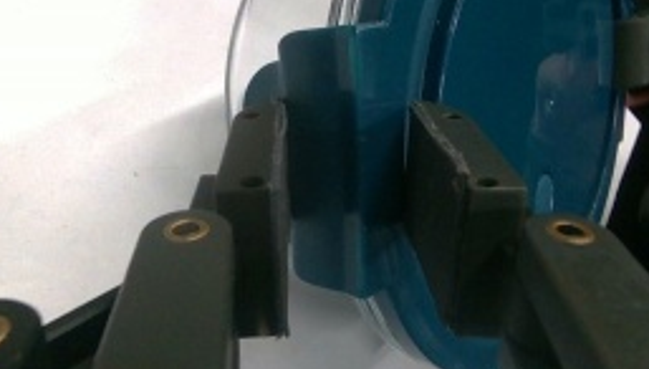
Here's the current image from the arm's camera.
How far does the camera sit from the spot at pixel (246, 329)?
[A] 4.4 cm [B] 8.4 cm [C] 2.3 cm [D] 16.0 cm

B

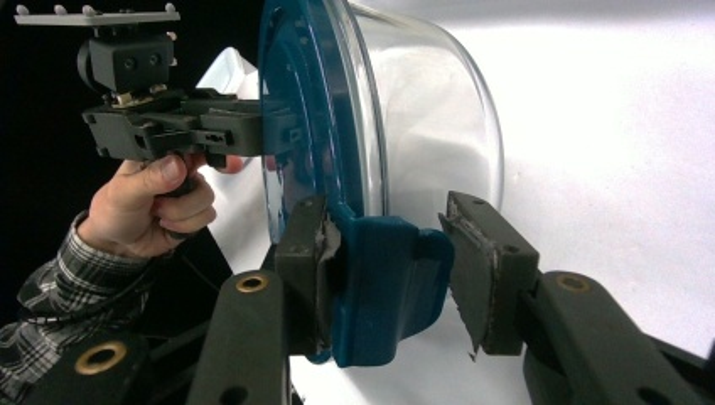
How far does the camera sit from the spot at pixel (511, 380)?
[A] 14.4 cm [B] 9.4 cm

A

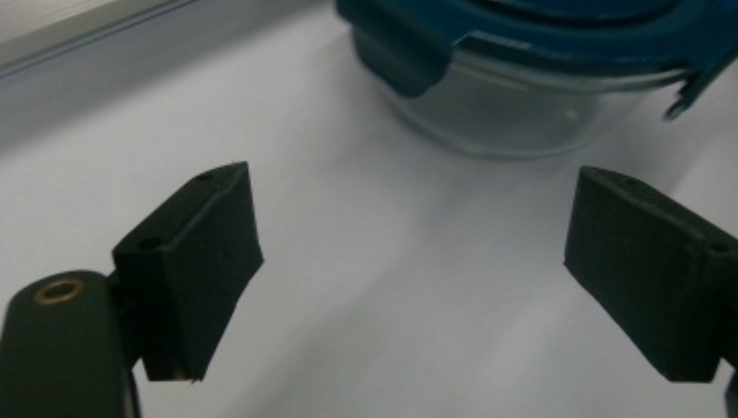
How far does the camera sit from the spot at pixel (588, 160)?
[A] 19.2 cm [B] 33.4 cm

A

